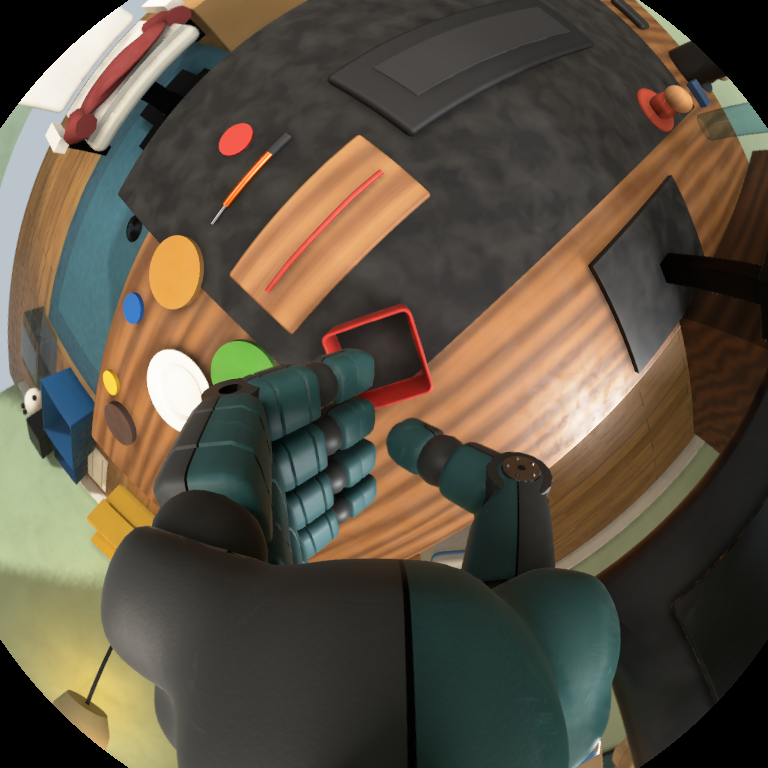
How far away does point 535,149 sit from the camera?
21.2cm

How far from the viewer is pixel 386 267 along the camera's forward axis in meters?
0.28

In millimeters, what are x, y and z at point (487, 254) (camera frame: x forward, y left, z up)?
(268, -113, 142)

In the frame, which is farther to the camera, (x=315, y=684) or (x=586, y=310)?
(x=586, y=310)

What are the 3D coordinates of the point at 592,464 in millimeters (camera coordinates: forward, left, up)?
(1302, -1261, -487)

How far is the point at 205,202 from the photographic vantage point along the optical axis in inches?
9.47

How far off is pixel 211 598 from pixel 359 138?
349 millimetres

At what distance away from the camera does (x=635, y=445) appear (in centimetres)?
126.3

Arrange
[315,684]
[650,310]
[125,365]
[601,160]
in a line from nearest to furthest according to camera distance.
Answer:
[315,684]
[601,160]
[650,310]
[125,365]

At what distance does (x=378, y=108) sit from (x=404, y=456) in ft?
1.12

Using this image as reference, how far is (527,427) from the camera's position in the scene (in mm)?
352

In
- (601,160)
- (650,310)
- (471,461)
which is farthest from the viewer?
(650,310)

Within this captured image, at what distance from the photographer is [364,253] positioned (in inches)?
10.50

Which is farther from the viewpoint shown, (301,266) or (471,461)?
(301,266)

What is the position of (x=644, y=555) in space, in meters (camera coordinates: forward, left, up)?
(0.082, -0.142, -0.094)

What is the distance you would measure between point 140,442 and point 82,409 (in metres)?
1.71

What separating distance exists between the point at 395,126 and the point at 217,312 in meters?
0.31

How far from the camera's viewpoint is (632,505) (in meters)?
1.48

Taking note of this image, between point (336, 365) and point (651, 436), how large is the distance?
7.162 feet

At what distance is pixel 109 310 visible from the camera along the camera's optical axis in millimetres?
961

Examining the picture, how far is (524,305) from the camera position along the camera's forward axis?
29.1 centimetres

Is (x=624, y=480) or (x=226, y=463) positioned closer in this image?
(x=226, y=463)

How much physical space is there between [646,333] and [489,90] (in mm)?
400
